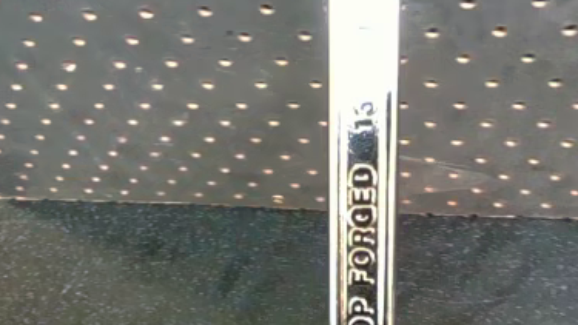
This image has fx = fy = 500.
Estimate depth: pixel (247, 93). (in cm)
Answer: It's roughly 24.4 cm from the lens.
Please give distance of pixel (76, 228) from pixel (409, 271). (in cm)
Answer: It comes to 22.3 cm.
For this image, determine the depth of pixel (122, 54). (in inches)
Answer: About 9.5 in from the camera.
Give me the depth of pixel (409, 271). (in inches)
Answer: About 10.9 in.
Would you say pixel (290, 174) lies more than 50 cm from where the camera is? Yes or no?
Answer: No
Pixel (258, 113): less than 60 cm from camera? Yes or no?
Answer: Yes
